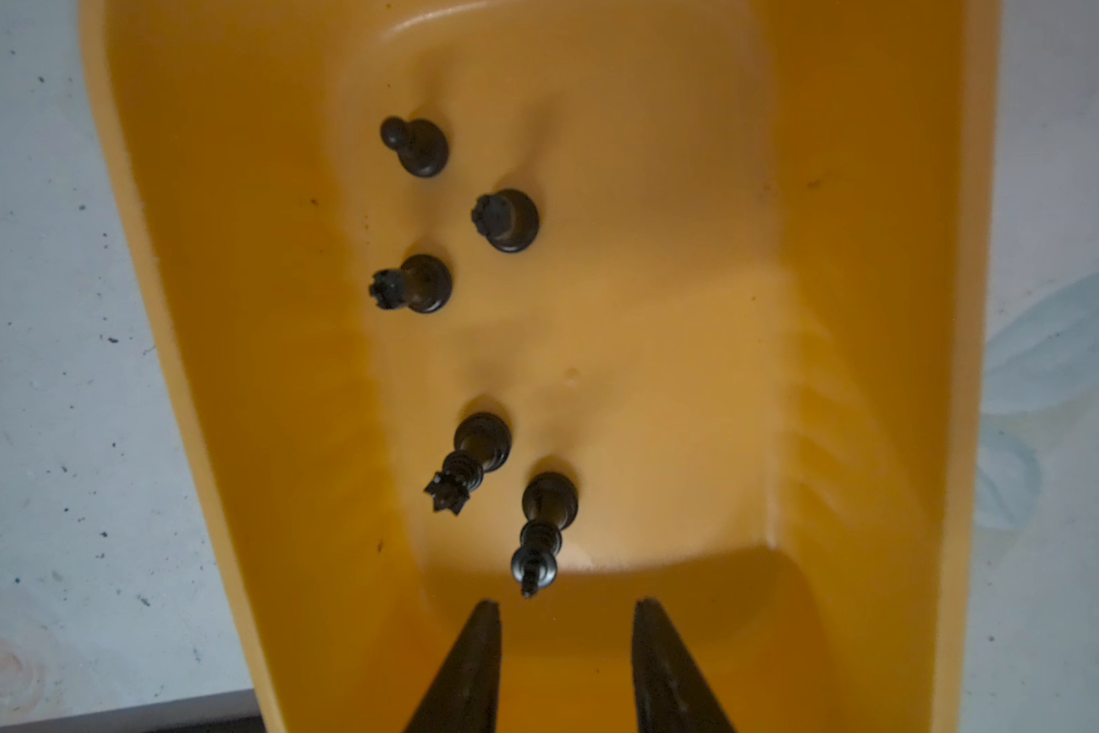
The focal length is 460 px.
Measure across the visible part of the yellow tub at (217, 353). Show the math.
Physical span ≈ 16.4 cm
Edge pixels: (155, 337), (983, 337)
Apparent span = 983 - 155 = 828 px
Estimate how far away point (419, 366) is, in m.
0.160
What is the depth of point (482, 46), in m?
0.137
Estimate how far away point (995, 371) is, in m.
0.150
